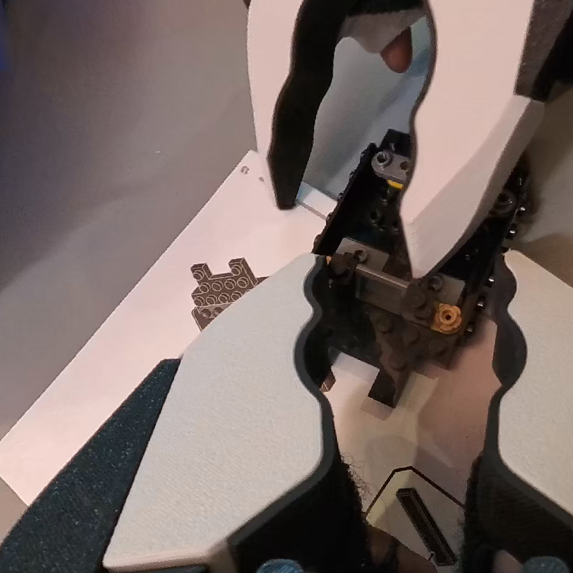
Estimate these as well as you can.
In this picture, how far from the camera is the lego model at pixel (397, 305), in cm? 14.2 cm
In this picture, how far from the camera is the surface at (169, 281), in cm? 18.8 cm
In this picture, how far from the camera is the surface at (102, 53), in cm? 24.1 cm
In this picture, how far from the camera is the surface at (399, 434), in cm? 13.9 cm
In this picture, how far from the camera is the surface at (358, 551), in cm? 11.0 cm
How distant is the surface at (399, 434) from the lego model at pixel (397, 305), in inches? 1.4 in
